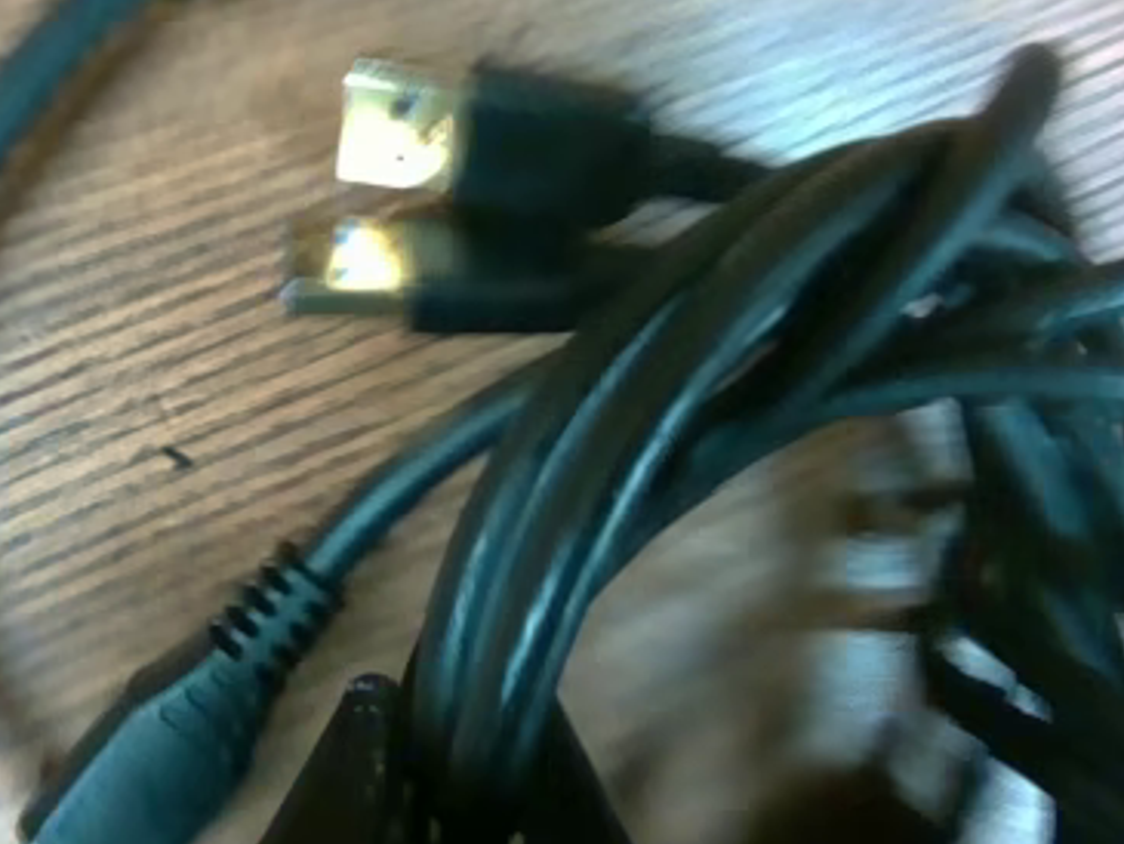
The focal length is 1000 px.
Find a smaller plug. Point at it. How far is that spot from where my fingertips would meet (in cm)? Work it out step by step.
Where the fingertips would meet: at (444, 735), depth ≈ 9.5 cm
Smaller plug: at (140, 790), depth ≈ 9.9 cm
Ahead = object depth − fingertip depth = 9.9 − 9.5 = 0.4 cm
Right of the fingertips ≈ -3.0 cm
Down from the fingertips ≈ 0.7 cm
Total distance = √(ahead² + right² + down²) = √(0.4² + (-3.0)² + 0.7²) = 3.1 cm
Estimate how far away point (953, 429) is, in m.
0.14
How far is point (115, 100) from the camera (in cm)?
10.3
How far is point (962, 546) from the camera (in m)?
0.12
